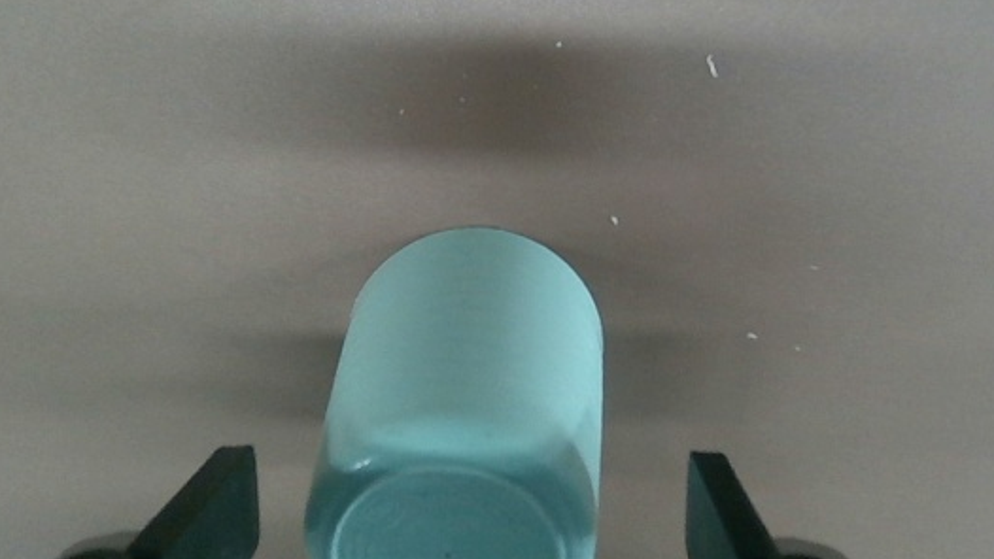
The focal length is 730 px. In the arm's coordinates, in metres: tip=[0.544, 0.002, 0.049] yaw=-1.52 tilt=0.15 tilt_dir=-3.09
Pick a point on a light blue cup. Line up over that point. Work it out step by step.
Light blue cup: pixel (454, 501)
Spot straight below the gripper: (480, 469)
Error right in the image ≈ -0.002 m
Error up in the image ≈ 0.015 m, after correcting for the viewing angle (in raw pixels, the point is below the landing spot)
Image right, in the arm's axes = (cos(yaw), sin(yaw)) = (cos(-1.52), sin(-1.52)) = (0.051, -0.999)
Image up, in the arm's axes = (-sin(yaw), cos(yaw)) = (0.999, 0.051)
Move = error right × image right + error up × image up = -0.002 × (0.051, -0.999) + 0.015 × (0.999, 0.051) = (0.015, 0.003) m
Target = tip + move = (0.544, 0.002) + (0.015, 0.003) = (0.559, 0.005) m
Length of the move = √(0.015² + 0.003²) = 0.015 m
Lined up before the move (within 0.02 m)? 0.015 < 0.02, so yes
